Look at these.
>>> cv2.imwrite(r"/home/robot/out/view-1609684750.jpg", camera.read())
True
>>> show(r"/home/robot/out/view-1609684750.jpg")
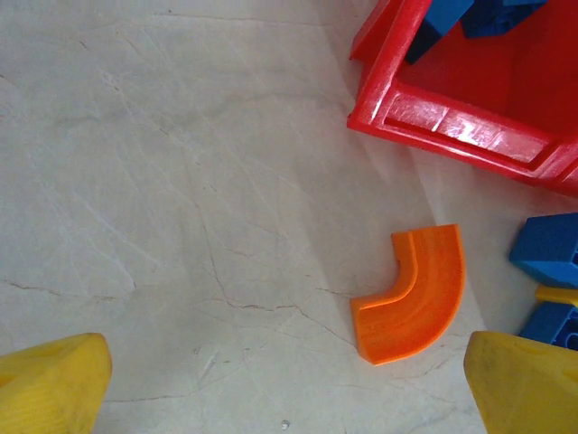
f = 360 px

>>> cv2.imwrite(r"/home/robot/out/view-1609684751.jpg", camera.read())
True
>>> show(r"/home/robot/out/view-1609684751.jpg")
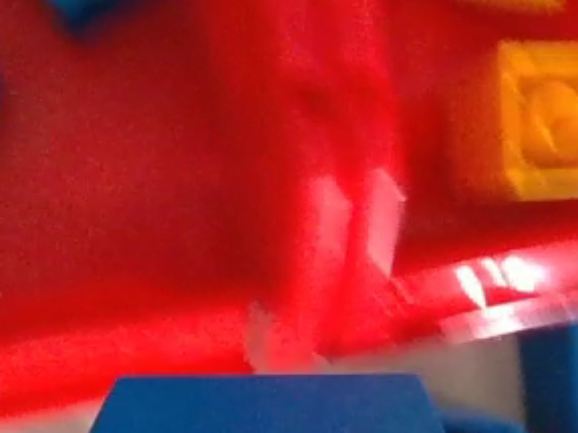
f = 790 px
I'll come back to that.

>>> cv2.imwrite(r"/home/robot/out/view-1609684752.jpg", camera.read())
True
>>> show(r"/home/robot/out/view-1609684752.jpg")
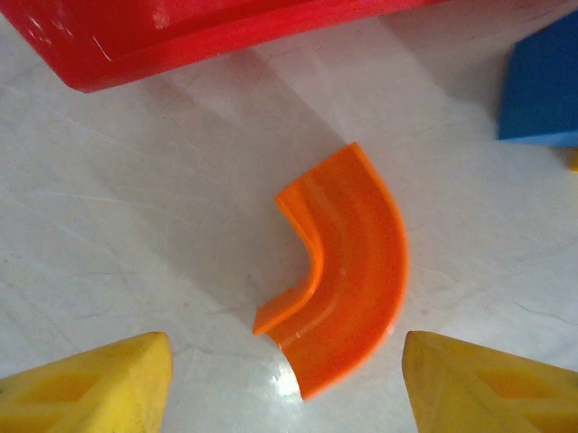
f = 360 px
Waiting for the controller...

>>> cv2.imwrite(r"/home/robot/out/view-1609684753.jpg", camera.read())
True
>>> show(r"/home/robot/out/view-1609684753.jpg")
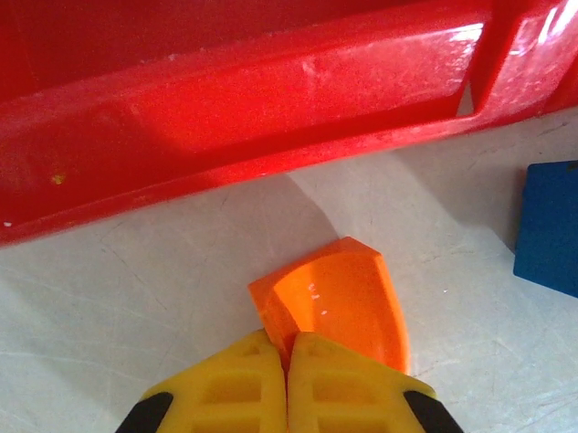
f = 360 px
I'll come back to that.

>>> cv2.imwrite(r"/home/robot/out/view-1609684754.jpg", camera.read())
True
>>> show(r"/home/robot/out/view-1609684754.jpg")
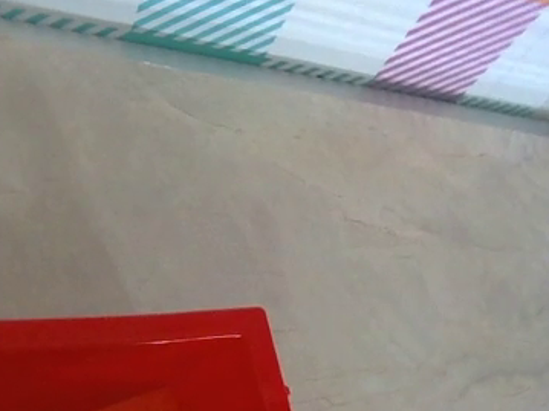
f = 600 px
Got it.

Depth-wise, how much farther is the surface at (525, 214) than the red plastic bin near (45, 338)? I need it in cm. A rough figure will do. 27 cm.
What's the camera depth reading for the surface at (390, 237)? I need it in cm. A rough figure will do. 35 cm.
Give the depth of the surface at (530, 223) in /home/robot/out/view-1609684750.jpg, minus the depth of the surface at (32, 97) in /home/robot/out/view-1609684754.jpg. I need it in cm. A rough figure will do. -8 cm.
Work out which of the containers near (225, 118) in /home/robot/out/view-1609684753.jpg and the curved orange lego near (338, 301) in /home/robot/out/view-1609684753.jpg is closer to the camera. The containers.
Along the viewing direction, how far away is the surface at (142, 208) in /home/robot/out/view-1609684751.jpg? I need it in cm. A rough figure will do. 21 cm.
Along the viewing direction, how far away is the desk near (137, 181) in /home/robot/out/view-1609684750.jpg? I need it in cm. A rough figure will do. 18 cm.
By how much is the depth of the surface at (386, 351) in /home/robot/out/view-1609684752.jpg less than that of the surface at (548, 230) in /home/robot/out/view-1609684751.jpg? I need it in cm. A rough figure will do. 6 cm.
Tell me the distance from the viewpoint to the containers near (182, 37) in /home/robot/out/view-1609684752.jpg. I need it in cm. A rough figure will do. 9 cm.
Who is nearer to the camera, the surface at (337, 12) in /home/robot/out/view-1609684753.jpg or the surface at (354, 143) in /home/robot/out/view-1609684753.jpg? The surface at (354, 143) in /home/robot/out/view-1609684753.jpg.
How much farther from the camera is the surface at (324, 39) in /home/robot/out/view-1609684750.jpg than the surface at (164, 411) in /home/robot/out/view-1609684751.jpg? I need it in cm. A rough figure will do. 14 cm.
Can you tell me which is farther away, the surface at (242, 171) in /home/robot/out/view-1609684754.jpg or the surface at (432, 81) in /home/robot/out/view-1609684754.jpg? The surface at (432, 81) in /home/robot/out/view-1609684754.jpg.
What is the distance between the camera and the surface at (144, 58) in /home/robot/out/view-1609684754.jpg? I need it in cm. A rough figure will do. 35 cm.
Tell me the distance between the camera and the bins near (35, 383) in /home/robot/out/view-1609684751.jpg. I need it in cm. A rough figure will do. 17 cm.
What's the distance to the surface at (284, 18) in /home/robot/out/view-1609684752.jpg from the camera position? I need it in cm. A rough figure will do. 9 cm.
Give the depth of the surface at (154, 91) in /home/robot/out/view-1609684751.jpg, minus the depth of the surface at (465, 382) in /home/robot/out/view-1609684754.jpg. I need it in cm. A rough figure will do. -10 cm.
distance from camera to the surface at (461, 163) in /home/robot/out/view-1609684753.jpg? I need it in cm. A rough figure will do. 10 cm.
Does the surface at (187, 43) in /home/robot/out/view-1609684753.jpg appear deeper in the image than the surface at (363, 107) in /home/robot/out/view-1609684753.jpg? Yes.
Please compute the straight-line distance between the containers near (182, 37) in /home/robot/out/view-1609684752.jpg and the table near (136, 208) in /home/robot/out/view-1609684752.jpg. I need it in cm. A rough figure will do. 7 cm.
